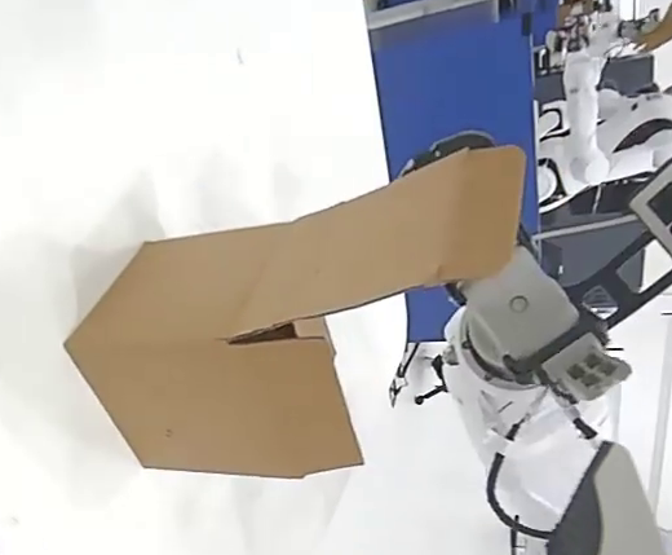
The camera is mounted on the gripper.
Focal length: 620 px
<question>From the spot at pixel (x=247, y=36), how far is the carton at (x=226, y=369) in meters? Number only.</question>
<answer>0.28</answer>
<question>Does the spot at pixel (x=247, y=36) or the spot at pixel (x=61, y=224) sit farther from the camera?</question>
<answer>spot at pixel (x=247, y=36)</answer>
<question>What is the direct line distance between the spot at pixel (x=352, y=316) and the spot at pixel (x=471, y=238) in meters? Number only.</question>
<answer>0.40</answer>
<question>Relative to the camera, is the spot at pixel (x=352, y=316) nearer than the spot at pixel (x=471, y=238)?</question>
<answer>No.</answer>
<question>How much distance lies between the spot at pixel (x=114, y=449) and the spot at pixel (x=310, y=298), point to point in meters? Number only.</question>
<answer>0.13</answer>
